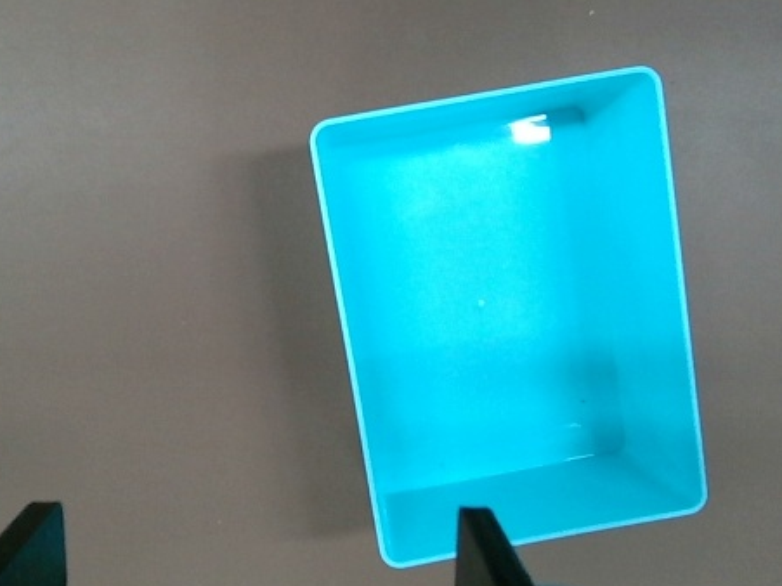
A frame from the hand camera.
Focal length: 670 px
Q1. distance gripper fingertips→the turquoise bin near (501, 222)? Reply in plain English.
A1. The gap from the gripper tips to the turquoise bin near (501, 222) is around 0.438 m.

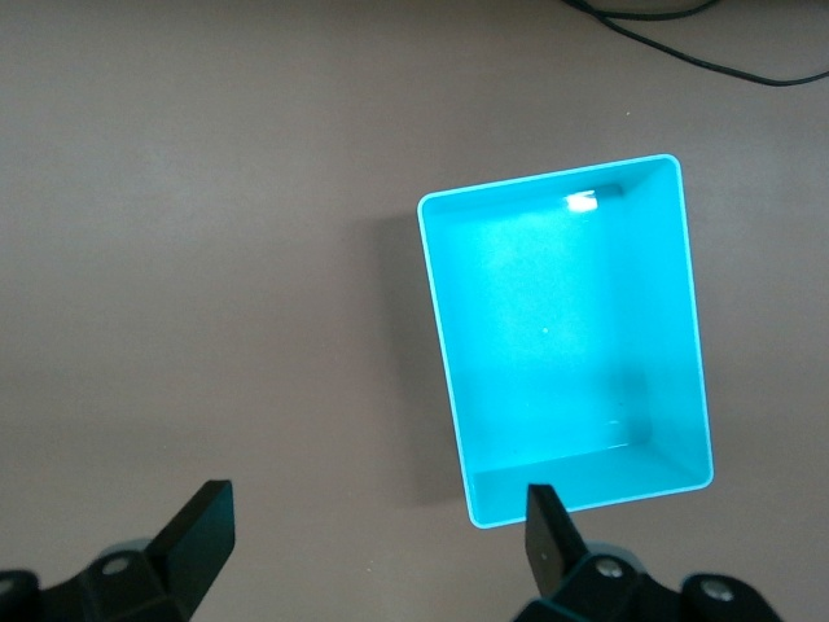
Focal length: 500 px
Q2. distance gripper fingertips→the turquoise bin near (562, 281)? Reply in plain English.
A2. The gap from the gripper tips to the turquoise bin near (562, 281) is around 0.438 m.

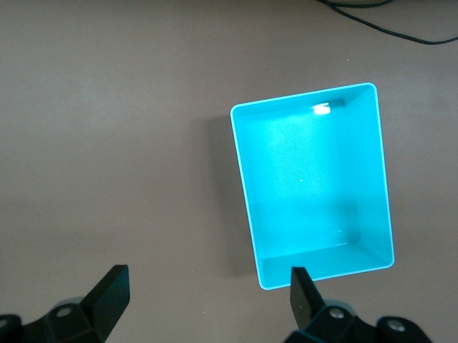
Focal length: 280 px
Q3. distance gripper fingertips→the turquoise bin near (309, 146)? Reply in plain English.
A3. The gap from the gripper tips to the turquoise bin near (309, 146) is around 0.437 m.

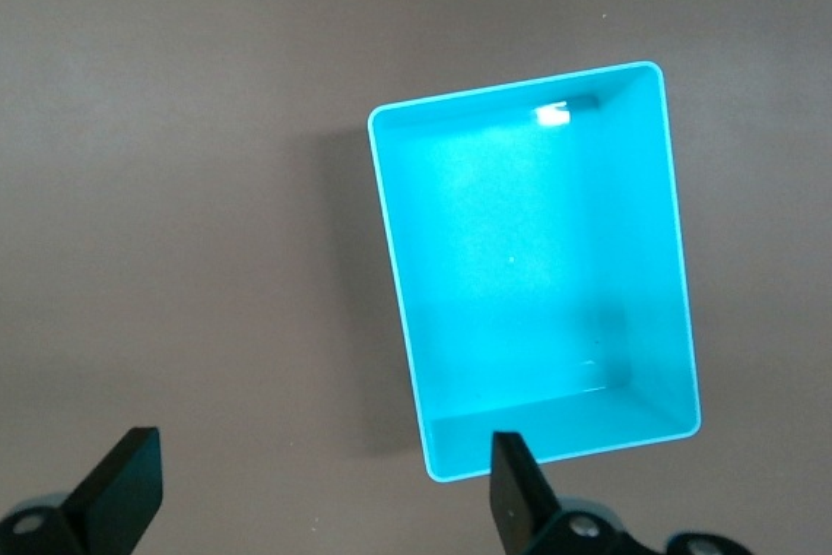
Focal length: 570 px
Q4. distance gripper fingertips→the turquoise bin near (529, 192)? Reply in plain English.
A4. The gap from the gripper tips to the turquoise bin near (529, 192) is around 0.439 m.

